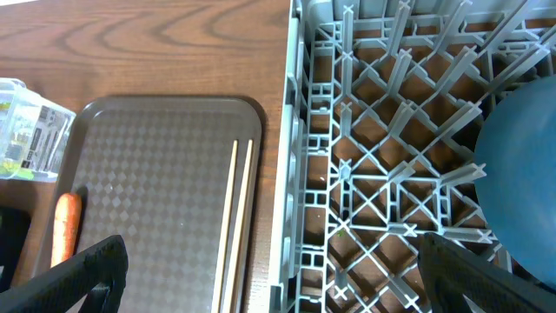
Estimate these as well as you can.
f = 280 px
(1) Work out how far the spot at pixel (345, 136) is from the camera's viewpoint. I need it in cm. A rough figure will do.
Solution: 34 cm
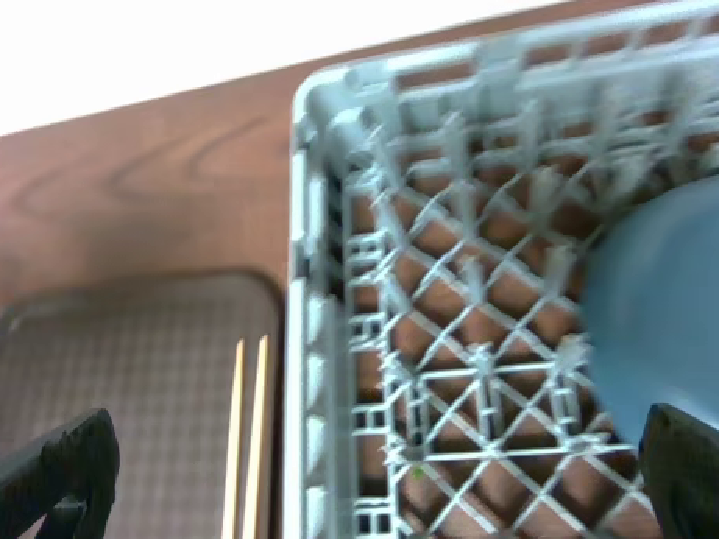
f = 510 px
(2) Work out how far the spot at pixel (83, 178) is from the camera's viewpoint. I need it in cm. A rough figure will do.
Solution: 54 cm
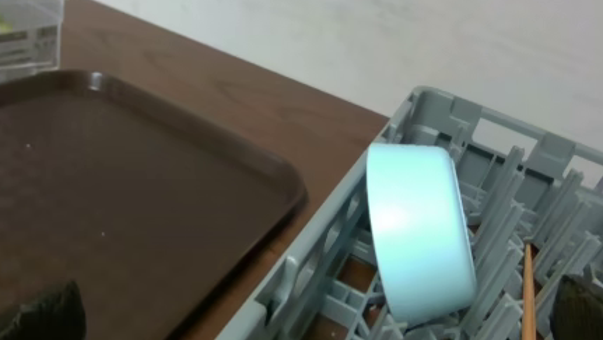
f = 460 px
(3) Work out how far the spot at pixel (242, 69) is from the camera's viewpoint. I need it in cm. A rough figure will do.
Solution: 64 cm
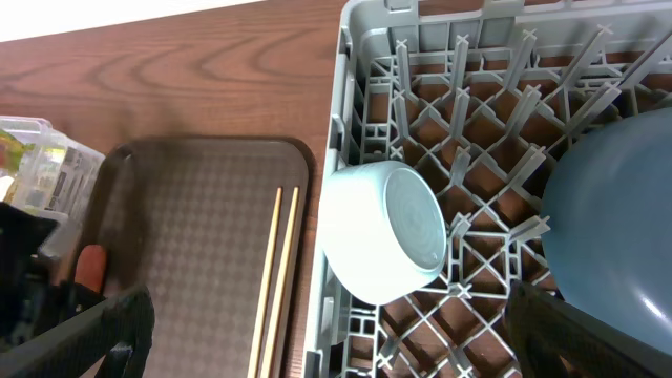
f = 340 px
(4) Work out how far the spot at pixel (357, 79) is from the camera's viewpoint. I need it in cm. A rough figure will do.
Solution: 37 cm
